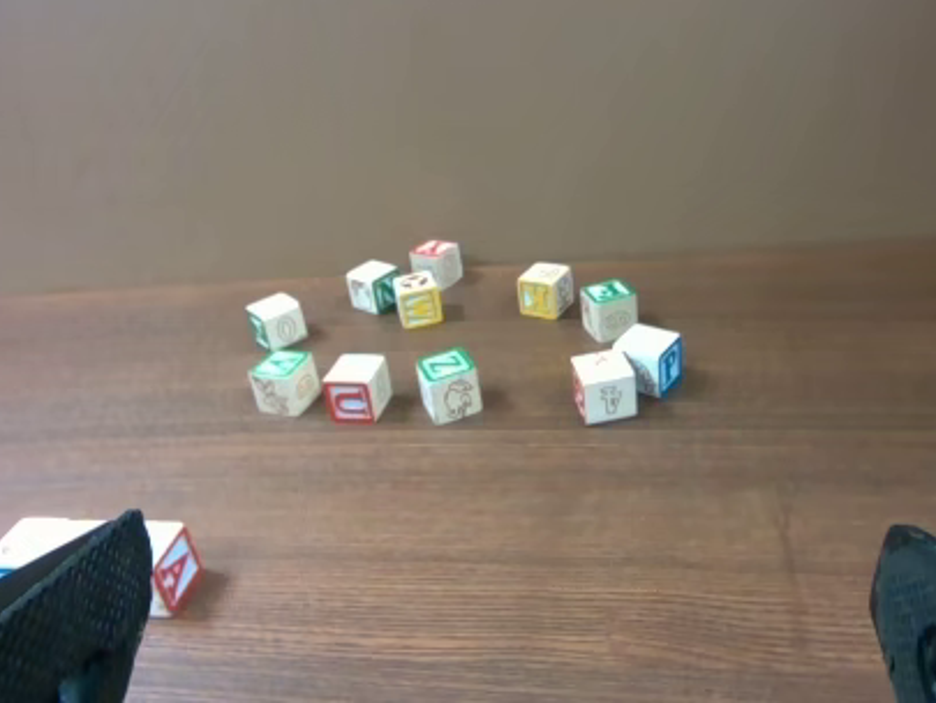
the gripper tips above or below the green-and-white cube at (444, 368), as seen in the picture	Below.
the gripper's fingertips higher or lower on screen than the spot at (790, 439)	Lower.
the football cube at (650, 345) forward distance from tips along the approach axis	31 centimetres.
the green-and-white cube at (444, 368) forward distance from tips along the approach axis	31 centimetres.
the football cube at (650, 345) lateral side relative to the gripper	Right.
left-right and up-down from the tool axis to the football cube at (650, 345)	Right: 8 centimetres, then down: 14 centimetres.
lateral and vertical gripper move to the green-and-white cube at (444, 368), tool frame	Left: 4 centimetres, then down: 16 centimetres.
